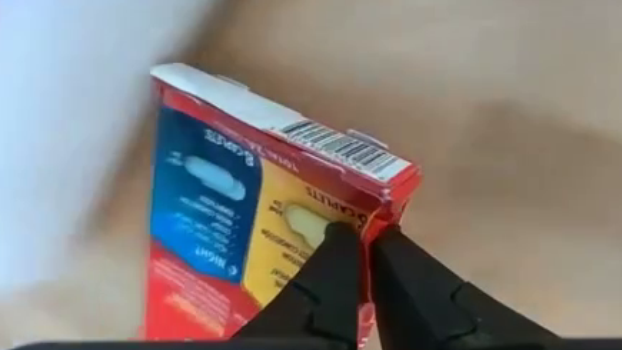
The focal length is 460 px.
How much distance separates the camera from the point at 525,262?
114mm

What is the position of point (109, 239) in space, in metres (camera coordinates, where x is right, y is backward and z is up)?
(-0.074, -0.174, -0.024)

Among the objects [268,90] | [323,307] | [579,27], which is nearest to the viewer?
[323,307]

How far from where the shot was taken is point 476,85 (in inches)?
4.17

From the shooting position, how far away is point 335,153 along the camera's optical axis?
103mm

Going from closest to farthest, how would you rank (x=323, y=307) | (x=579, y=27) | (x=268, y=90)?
(x=323, y=307) < (x=579, y=27) < (x=268, y=90)

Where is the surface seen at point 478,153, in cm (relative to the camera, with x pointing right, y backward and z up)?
(4.1, -11.1, 0.5)

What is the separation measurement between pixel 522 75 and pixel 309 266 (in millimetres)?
65

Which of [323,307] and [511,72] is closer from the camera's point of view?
[323,307]

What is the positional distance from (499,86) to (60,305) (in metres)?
0.19

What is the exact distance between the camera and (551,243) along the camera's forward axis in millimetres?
110

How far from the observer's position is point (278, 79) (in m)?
0.13

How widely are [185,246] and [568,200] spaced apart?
0.327 feet

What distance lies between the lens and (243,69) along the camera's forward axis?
130 mm

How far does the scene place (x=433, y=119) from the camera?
0.11 metres

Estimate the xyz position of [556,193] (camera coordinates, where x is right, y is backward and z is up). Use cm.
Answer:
(5.8, -10.6, -0.4)

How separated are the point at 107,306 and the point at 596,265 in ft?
0.56

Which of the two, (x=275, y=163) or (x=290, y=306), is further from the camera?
(x=275, y=163)

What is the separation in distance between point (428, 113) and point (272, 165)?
1.58 inches

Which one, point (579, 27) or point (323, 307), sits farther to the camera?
point (579, 27)

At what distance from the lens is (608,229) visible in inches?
4.08

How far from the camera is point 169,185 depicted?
5.05 inches

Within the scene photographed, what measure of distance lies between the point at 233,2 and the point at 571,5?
83mm
